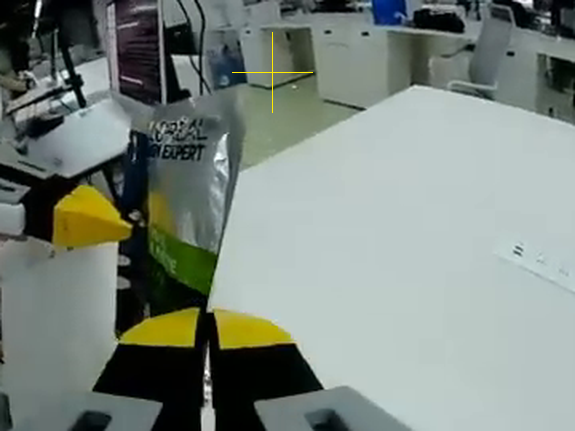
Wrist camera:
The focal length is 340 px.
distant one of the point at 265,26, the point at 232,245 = point at 265,26
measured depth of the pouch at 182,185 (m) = 0.13
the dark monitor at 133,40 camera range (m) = 0.50
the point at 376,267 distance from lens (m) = 0.40
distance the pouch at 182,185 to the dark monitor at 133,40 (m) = 0.53
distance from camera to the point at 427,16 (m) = 1.98
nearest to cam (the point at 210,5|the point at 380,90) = point at 380,90
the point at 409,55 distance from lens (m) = 2.35
